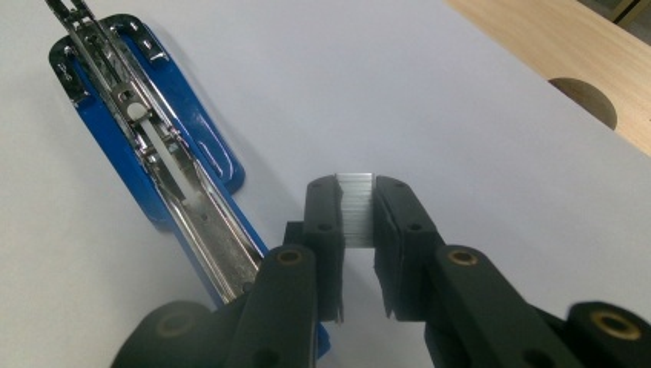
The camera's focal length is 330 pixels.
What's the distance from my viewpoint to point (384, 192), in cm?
It's about 9.3 cm away.

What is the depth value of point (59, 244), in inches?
Depth: 6.2 in.

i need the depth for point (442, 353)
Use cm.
Around 6.6 cm.

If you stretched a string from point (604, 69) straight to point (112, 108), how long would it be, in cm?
Approximately 29.5 cm.

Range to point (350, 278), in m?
I'd estimate 0.150 m.

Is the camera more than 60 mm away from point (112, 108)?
yes

